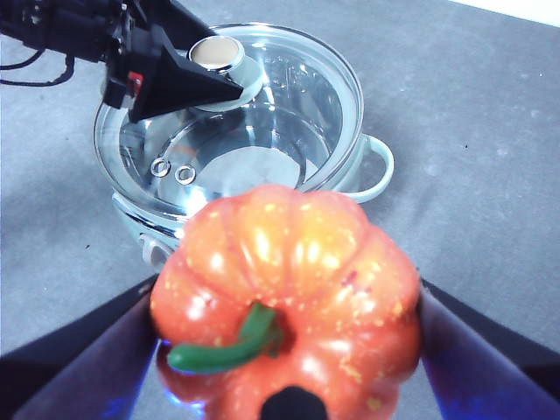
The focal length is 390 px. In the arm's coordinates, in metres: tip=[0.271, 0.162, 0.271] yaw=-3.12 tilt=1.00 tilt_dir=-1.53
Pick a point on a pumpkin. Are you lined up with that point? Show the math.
Pumpkin: at (290, 297)
Where the gripper would land, going straight down: (286, 284)
Offset right in the picture ≈ 0.002 m
Offset up in the picture ≈ -0.019 m
Picture right, in the arm's axes = (cos(yaw), sin(yaw)) = (cos(-3.12), sin(-3.12)) = (-1.000, -0.022)
Picture up, in the arm's axes = (-sin(yaw), cos(yaw)) = (0.022, -1.000)
Move = offset right × picture right + offset up × picture up = 0.002 × (-1.000, -0.022) + (-0.019) × (0.022, -1.000) = (-0.002, 0.019) m
New position = tip + move = (0.271, 0.162) + (-0.002, 0.019) = (0.269, 0.181) m
Distance to move = √((-0.002)² + 0.019²) = 0.019 m
Lined up (within 0.02 m)? 0.019 < 0.02, so yes
